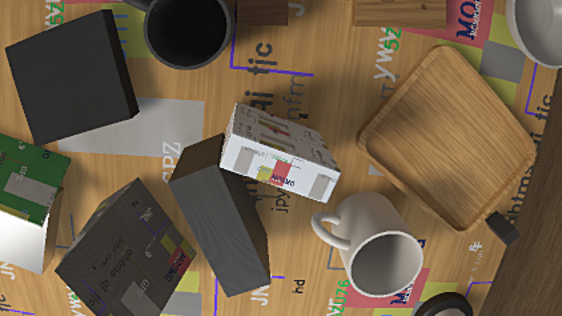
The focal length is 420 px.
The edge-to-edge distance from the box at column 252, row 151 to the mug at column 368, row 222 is 0.050 m.
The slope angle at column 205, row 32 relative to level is 0 degrees.
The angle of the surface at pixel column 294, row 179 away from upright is 90 degrees.
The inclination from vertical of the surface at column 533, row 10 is 90 degrees.
